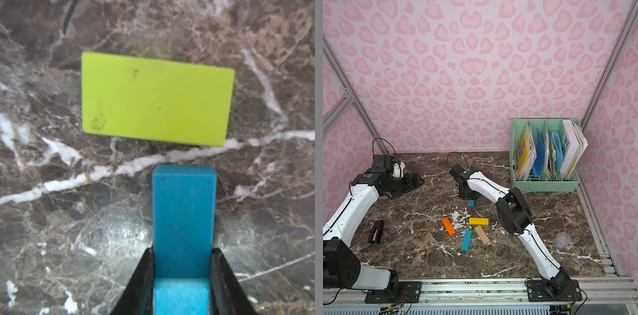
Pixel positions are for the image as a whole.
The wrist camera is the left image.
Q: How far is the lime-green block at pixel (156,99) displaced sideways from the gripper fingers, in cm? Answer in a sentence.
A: The lateral shift required before the jaws line up with the lime-green block at pixel (156,99) is 1.1 centimetres left.
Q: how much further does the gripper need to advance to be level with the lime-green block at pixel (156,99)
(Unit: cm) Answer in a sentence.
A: Along the tool axis, the lime-green block at pixel (156,99) sits beyond the tool tip by 1.0 centimetres.
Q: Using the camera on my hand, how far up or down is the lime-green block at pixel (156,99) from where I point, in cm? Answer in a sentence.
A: Looking through the wrist camera, the vertical separation between the gripper's forward line and the lime-green block at pixel (156,99) is 7.6 centimetres up.
